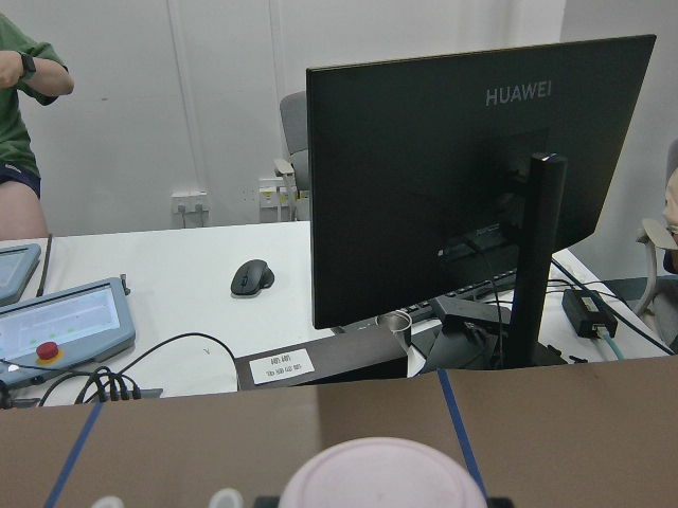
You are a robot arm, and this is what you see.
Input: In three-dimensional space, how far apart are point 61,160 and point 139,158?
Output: approx. 0.36 metres
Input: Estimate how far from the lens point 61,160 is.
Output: approx. 2.31 metres
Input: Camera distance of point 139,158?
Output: approx. 2.33 metres
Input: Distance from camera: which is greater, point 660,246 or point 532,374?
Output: point 660,246
